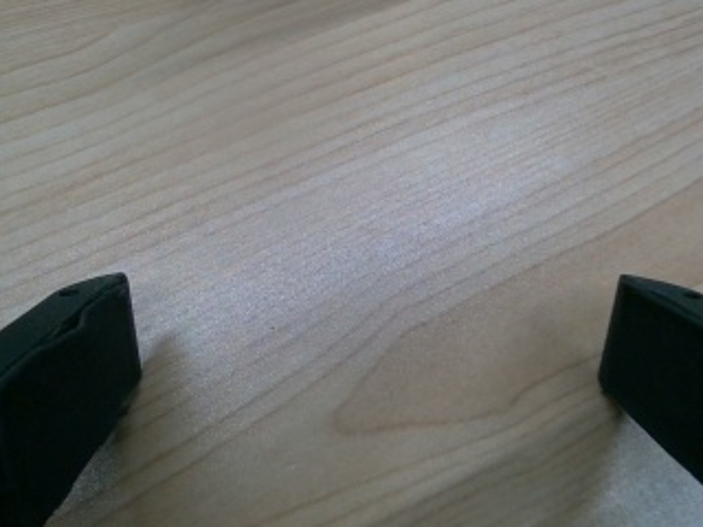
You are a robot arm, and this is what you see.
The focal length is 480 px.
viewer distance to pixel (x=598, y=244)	11 cm
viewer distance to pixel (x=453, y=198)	12 cm
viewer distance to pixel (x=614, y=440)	9 cm
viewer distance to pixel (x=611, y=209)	12 cm
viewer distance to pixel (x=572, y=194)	12 cm
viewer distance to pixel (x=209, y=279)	10 cm
